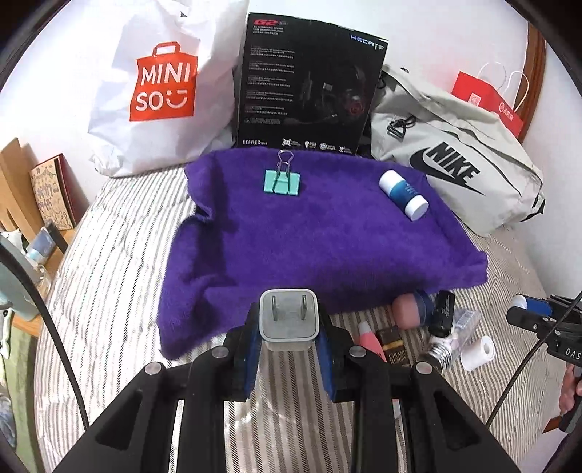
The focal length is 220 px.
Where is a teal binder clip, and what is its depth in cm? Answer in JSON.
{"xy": [282, 182], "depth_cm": 26.1}
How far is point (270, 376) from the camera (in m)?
0.147
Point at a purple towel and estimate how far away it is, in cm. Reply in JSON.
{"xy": [309, 244], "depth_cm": 22.4}
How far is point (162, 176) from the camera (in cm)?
27.9
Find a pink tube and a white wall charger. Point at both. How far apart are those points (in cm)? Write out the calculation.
Pink tube: at (369, 338), depth ≈ 16.4 cm
White wall charger: at (289, 318), depth ≈ 10.0 cm
Gap in the image plane ≈ 7.7 cm
Depth gap = 16.4 - 10.0 = 6.4 cm
Distance = √(gap in the image plane² + depth gap²) = √(7.7² + 6.4²) = 10.0 cm
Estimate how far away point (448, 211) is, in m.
0.263
